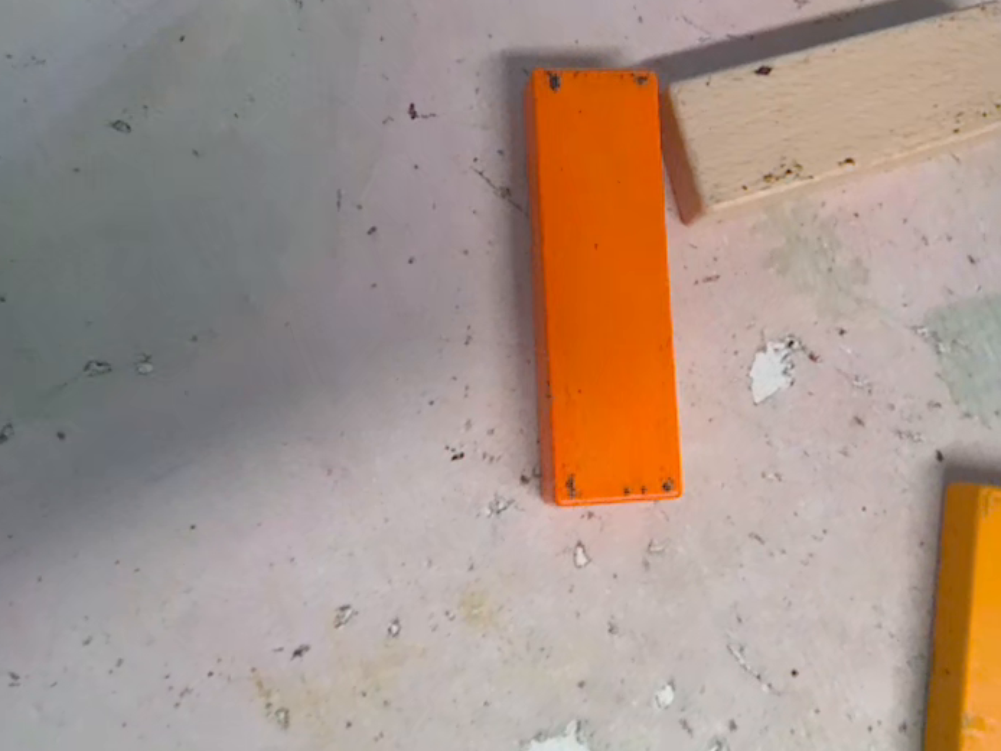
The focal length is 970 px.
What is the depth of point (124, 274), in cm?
20.2
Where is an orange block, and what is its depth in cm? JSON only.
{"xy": [603, 286], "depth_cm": 20.8}
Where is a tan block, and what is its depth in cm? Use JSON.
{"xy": [847, 105], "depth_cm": 22.3}
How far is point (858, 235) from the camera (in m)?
0.236
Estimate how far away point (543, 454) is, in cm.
21.4
